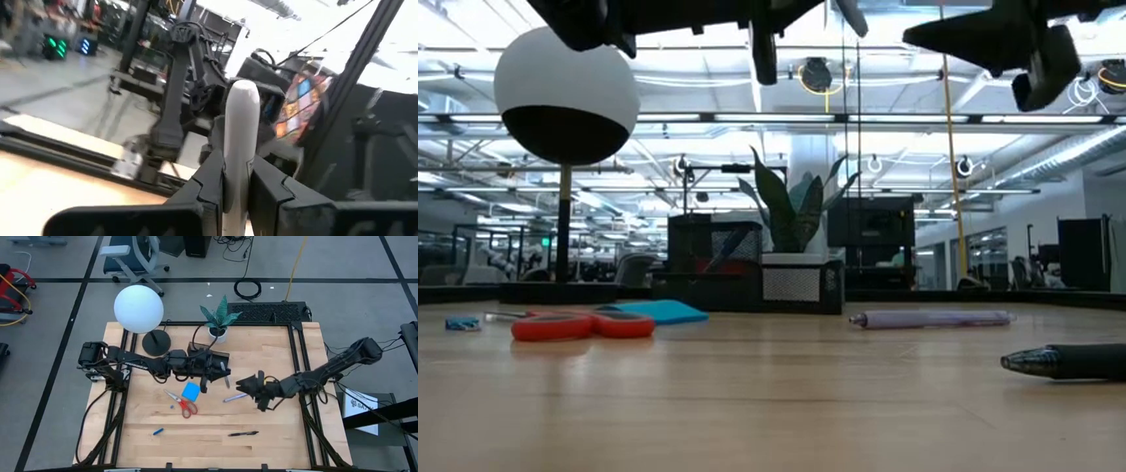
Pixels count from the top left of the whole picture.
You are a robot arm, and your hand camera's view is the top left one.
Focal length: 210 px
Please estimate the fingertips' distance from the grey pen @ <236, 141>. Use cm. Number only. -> 3.7
